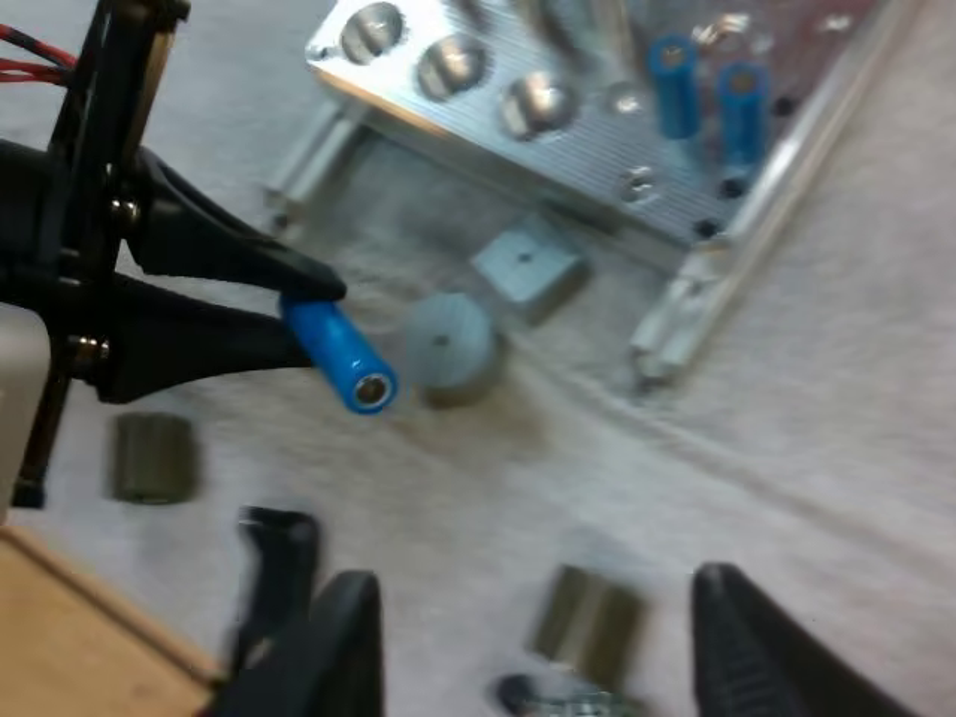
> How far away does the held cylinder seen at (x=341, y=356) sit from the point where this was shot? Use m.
That's 0.294 m.
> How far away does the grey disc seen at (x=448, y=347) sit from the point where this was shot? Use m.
That's 0.430 m.
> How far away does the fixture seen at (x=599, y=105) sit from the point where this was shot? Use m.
That's 0.421 m.
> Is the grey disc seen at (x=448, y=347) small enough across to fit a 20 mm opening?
No.
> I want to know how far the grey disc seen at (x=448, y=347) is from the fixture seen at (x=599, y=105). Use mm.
Estimated: 132 mm.
